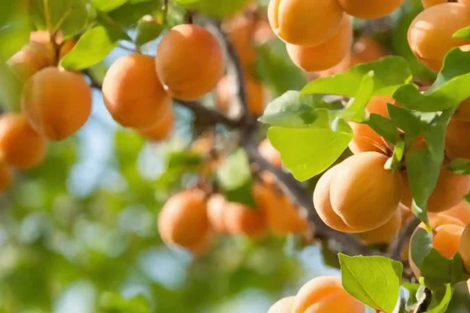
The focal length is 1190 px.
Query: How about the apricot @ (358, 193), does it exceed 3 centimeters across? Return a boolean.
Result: True
